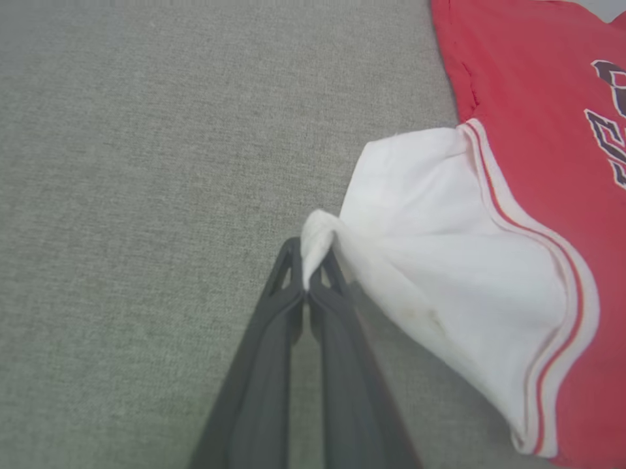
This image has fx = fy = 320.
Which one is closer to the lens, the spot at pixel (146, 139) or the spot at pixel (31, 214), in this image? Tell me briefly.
The spot at pixel (31, 214) is in front.

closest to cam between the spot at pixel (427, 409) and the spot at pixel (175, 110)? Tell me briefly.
That would be the spot at pixel (427, 409).

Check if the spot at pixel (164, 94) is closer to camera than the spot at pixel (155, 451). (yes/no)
no

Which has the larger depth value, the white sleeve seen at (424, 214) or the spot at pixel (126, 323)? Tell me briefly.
The white sleeve seen at (424, 214) is further away.

